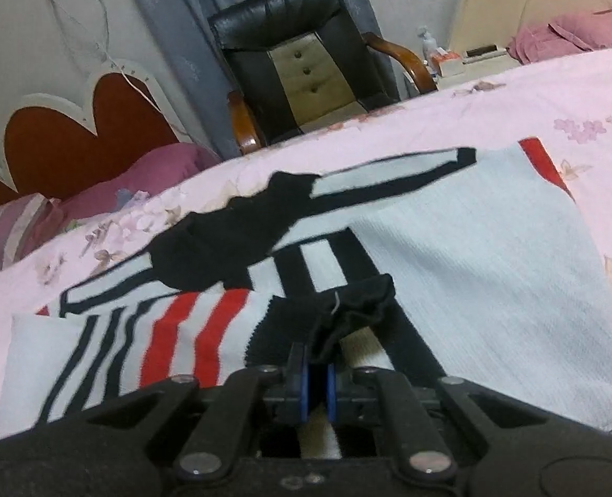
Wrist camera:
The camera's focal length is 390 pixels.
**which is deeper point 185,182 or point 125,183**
point 125,183

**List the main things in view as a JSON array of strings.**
["striped knit garment", "bed with a floral sheet", "office chair", "curtain", "headboard", "pillows", "bottle", "robot gripper"]

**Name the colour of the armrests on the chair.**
Brown

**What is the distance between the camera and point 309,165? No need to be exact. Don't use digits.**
thirteen inches

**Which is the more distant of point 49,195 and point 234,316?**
point 49,195

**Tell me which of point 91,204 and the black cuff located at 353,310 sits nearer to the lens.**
the black cuff located at 353,310

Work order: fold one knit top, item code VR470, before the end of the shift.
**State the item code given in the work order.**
VR470

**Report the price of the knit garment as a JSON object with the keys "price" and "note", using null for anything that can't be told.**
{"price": null, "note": "The price can't be told from the photo."}

